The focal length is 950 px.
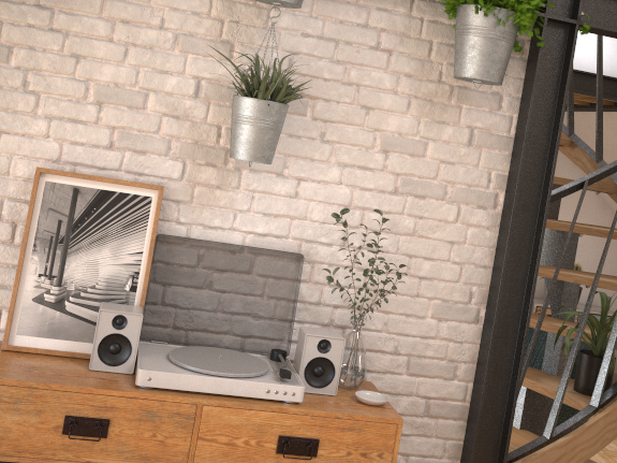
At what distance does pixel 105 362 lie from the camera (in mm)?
3038

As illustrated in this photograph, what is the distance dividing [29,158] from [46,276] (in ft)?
1.28

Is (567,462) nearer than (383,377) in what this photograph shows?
No

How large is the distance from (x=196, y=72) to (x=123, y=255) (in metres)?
0.66

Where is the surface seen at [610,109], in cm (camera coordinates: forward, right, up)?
(672, 218, 88)

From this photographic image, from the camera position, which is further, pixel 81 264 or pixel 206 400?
pixel 81 264

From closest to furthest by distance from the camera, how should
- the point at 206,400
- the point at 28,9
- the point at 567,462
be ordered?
1. the point at 206,400
2. the point at 28,9
3. the point at 567,462

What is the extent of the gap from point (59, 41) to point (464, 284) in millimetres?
1652

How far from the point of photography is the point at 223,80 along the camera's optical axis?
10.7 ft

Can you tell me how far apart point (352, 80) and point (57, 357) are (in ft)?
4.39

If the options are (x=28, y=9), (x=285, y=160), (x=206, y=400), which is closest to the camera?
(x=206, y=400)

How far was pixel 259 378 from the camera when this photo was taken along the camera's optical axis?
3.02 metres

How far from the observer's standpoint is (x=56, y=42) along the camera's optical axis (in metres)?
3.14

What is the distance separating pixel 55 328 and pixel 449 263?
1.37 metres

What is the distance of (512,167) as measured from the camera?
3.44 m

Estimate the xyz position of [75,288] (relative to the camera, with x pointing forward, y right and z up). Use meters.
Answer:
(3.16, -0.75, -0.18)

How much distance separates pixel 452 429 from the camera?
3.55m

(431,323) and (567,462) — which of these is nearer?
(431,323)

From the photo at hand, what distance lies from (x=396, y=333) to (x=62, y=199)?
49.3 inches

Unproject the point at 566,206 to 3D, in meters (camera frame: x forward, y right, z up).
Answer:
(8.60, 2.36, 0.22)

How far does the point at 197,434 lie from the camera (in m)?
2.92

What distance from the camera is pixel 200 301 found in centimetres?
331

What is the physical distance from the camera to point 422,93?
11.1 ft
